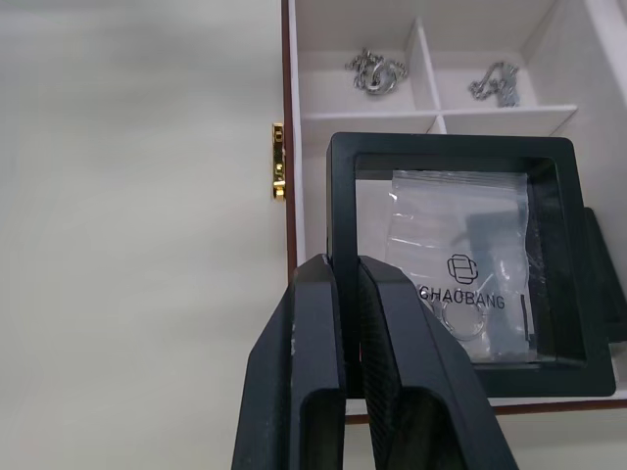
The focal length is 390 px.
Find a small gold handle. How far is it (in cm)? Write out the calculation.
Pixel: (277, 127)
Endpoints: (278, 123), (278, 200)
Size in pixels = 200 - 123 = 77 px
Actual size ≈ 3.8 cm
Depth = focal length * actual size / size in pixels = 390 * 3.8 / 77 = 19.2 cm
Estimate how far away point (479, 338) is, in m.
0.102
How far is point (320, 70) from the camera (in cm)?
24.6
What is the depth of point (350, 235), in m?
0.099
